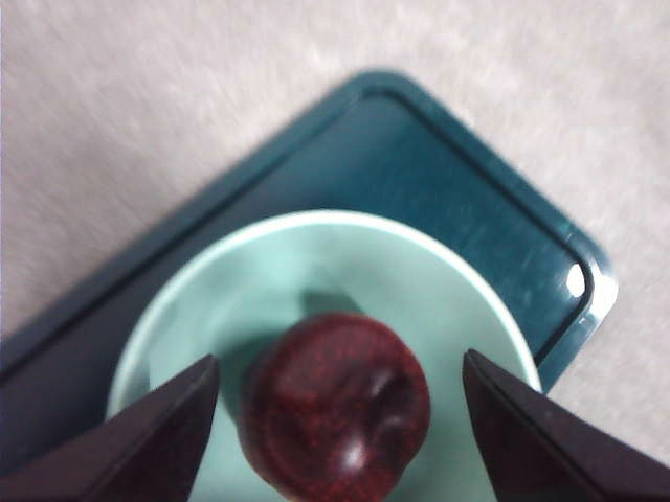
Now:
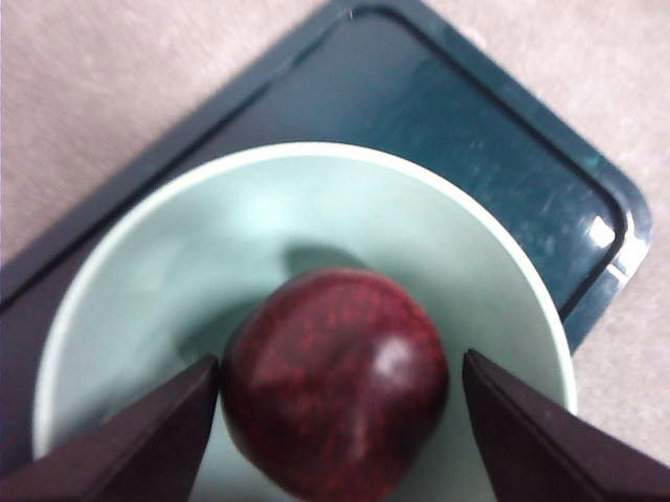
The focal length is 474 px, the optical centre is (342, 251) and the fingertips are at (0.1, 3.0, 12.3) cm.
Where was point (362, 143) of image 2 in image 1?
[368, 209]
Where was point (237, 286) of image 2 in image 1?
[257, 322]
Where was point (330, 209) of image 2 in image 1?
[340, 265]
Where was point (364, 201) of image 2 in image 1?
[371, 260]
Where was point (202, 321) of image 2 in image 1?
[226, 350]
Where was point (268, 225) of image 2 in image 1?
[289, 276]
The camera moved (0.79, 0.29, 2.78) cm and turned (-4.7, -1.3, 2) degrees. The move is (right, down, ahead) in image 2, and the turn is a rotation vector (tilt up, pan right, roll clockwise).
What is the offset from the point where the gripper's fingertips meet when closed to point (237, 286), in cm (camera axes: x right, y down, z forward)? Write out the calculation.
Same point in image 1: (257, 322)
Lens distortion: small
With the camera's turn undone = (257, 322) rotated by (4.7, 1.3, -2) degrees = (271, 285)
Shift in x = 271 - 237 = 34 px
Pixels from centre = 271 - 342 = -71 px
Depth = (focal length × move right - pixels from centre × move ahead) / shift = (474 × 0.79 - (-71) × 2.78) / 34 = (374.46 - (-197.38)) / 34 = 571.84 / 34 = 16.8 cm
Right of the camera = (x - centre x) × depth / focal length = (237 - 342) × 16.8 / 474 = -3.7 cm
Down from the camera = (y - centre y) × depth / focal length = (286 - 251) × 16.8 / 474 = 1.2 cm
From the fingertips = (right, down, depth) - fingertips = (-3.7, 1.2, 16.8) - (0.1, 3.0, 12.3) = (-3.8, -1.8, 4.5) cm
Between the fingers? no
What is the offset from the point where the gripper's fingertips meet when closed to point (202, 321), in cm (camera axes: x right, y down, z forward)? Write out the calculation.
Same point in image 1: (226, 350)
Lens distortion: small
With the camera's turn undone = (226, 350) rotated by (4.7, 1.3, -2) degrees = (242, 313)
Shift in x = 242 - 202 = 40 px
Pixels from centre = 242 - 342 = -100 px
Depth = (focal length × move right - pixels from centre × move ahead) / shift = (474 × 0.79 - (-100) × 2.78) / 40 = (374.46 - (-278)) / 40 = 652.46 / 40 = 16.3 cm
Right of the camera = (x - centre x) × depth / focal length = (202 - 342) × 16.3 / 474 = -4.8 cm
Down from the camera = (y - centre y) × depth / focal length = (321 - 251) × 16.3 / 474 = 2.4 cm
From the fingertips = (right, down, depth) - fingertips = (-4.8, 2.4, 16.3) - (0.1, 3.0, 12.3) = (-4.9, -0.6, 4.0) cm
Between the fingers? no
